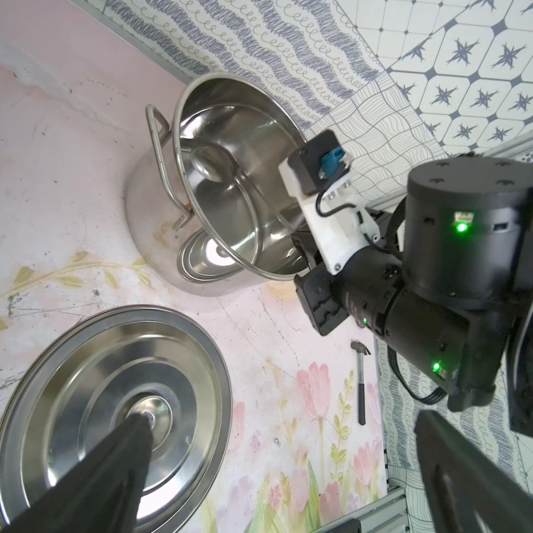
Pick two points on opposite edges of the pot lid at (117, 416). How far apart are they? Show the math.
Actual span ~ 26.1 cm
Edge pixels: (5, 410), (230, 423)
Span in pixels = sqrt((230 - 5)**2 + (423 - 410)**2) = 225 px
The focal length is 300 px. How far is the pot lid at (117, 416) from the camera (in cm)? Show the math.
Distance from the camera = focal length * actual span / span in pixels = 300 * 26.1 / 225 = 34.8 cm
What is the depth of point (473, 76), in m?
0.588
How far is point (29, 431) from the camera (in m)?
0.297
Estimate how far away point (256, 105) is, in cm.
45.0
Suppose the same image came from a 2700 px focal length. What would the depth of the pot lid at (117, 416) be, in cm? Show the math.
Distance from the camera = focal length * actual span / span in pixels = 2700 * 26.1 / 225 = 313.2 cm
